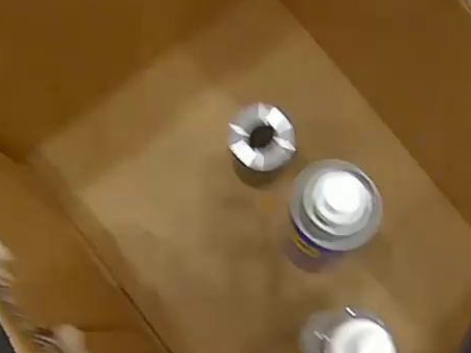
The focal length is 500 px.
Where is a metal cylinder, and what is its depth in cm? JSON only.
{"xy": [339, 202], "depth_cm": 22.9}
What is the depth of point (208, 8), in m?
0.350
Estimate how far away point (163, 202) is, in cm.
34.5
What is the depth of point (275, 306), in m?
0.338
